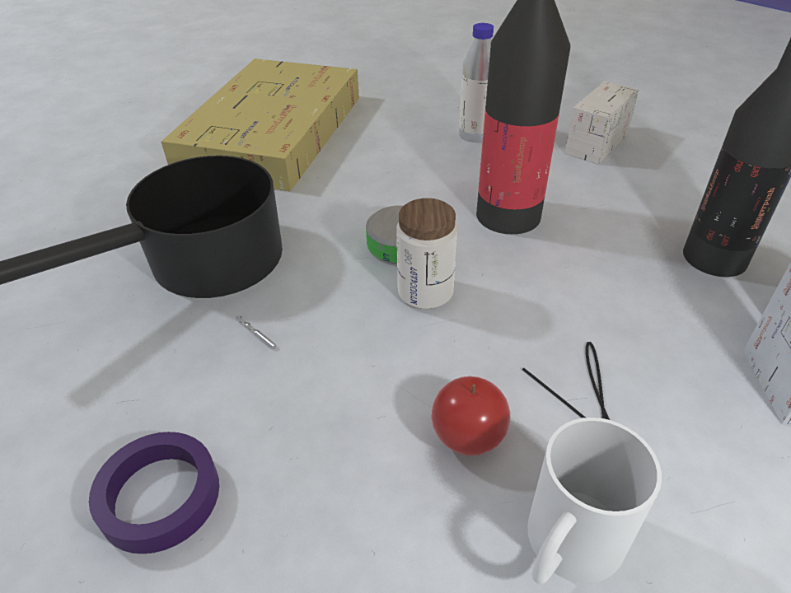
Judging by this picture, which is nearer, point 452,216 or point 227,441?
point 227,441

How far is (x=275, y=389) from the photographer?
63.6 cm

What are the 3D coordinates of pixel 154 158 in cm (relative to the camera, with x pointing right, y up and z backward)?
(-38.0, 21.8, -98.1)

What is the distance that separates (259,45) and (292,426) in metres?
0.99

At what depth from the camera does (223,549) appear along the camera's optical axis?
51.4 cm

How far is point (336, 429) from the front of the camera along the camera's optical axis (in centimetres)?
59.9

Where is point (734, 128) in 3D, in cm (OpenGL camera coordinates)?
(35.9, 17.8, -65.9)

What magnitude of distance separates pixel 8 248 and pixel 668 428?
82.4 cm

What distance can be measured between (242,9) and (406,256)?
3.631ft

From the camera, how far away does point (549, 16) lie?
2.146 feet

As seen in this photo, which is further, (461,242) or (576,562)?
(461,242)

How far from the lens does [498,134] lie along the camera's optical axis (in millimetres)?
736

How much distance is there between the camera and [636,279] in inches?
29.55

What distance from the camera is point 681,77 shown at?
1167mm

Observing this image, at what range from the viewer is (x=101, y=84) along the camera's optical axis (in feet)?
3.90

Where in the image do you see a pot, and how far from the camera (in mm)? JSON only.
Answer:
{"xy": [186, 210], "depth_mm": 829}

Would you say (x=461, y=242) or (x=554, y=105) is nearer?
(x=554, y=105)

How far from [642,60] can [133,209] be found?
100.4cm
